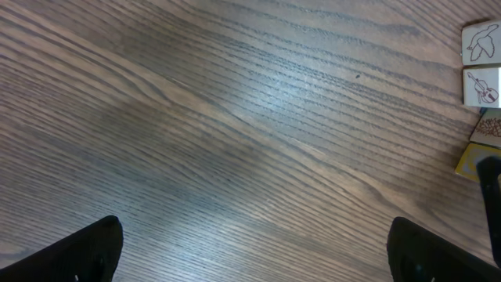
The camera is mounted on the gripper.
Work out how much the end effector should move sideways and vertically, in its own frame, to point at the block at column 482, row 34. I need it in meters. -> You'd move 0.170 m to the right and 0.062 m up.
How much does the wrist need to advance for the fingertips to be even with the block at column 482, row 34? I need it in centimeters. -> About 13.1 cm along the axis.
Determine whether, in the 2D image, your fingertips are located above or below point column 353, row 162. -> The fingertips appear below point column 353, row 162 in the 2D image.
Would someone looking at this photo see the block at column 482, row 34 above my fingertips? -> Yes.
